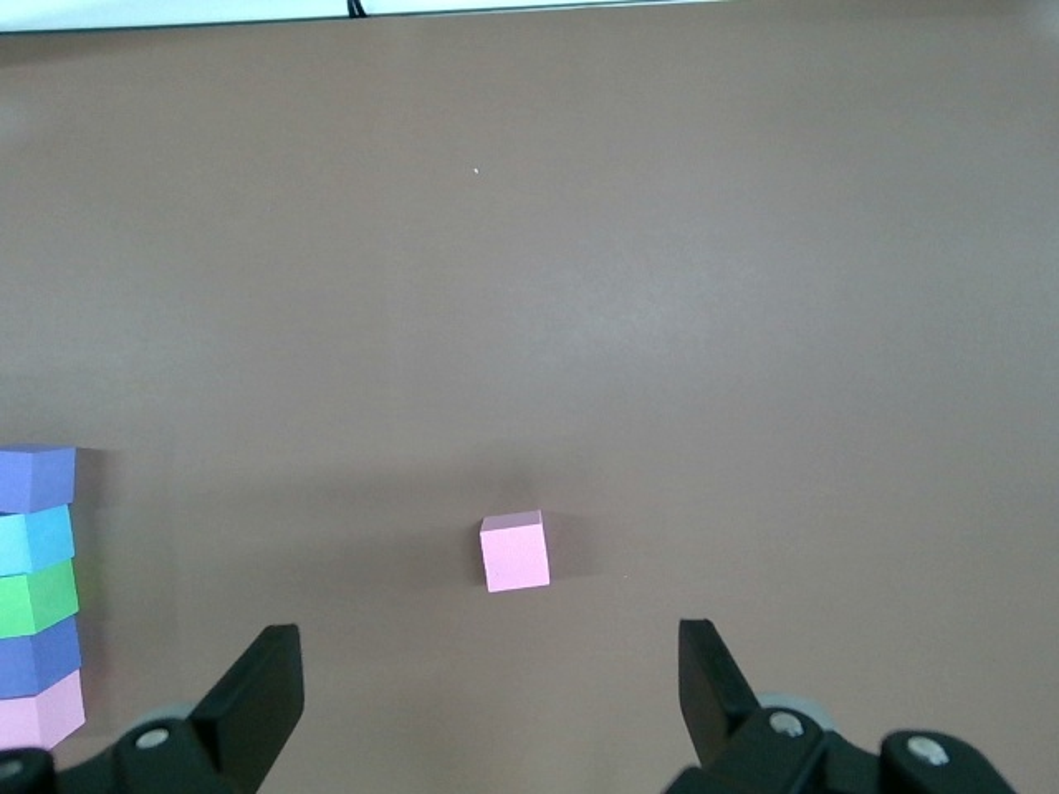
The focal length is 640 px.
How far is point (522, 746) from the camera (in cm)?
68.2
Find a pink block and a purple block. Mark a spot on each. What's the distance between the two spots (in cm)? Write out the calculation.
Pink block: at (513, 538), depth: about 61.6 cm
Purple block: at (35, 470), depth: about 62.7 cm
Difference across the image: about 47.8 cm
Depth difference = 62.7 - 61.6 = 1.1 cm
Straight-line distance = sqrt(difference across the image^2 + depth difference^2) = sqrt(47.8^2 + 1.1^2) = 47.8 cm
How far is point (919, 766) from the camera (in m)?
0.092
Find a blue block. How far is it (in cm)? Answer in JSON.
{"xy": [38, 660], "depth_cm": 63.5}
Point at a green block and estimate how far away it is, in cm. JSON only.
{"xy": [38, 599], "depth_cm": 63.5}
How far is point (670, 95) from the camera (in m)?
0.650
